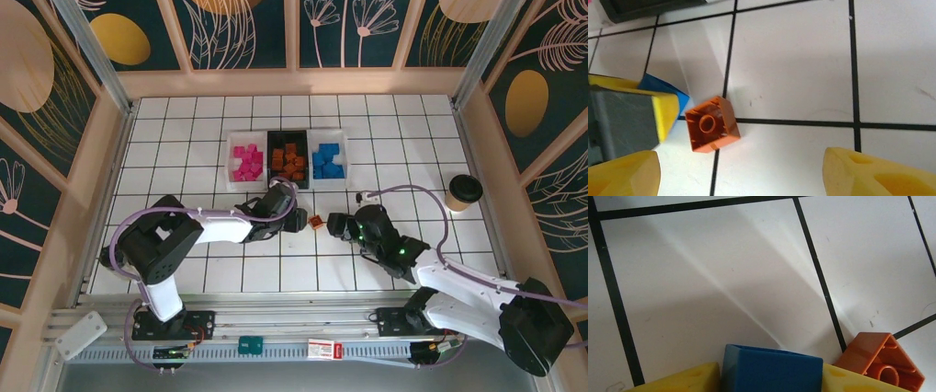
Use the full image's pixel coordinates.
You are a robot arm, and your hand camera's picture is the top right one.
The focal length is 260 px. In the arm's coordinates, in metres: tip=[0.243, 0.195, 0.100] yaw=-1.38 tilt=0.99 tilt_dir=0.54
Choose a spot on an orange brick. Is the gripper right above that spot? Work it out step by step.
Orange brick: pixel (712, 124)
Where the gripper would land: (803, 173)
Error right in the picture ≈ -0.058 m
Error up in the picture ≈ 0.036 m
Picture right, in the arm's axes = (cos(yaw), sin(yaw)) = (cos(-1.38), sin(-1.38)) = (0.190, -0.982)
Picture up, in the arm's axes = (-sin(yaw), cos(yaw)) = (0.982, 0.190)
Move = error right × picture right + error up × picture up = -0.058 × (0.190, -0.982) + 0.036 × (0.982, 0.190) = (0.024, 0.064) m
Goal = tip + move = (0.243, 0.195) + (0.024, 0.064) = (0.267, 0.259) m
Length of the move = √(0.024² + 0.064²) = 0.068 m
Lined up (within 0.02 m)? 0.068 ≥ 0.02, so no
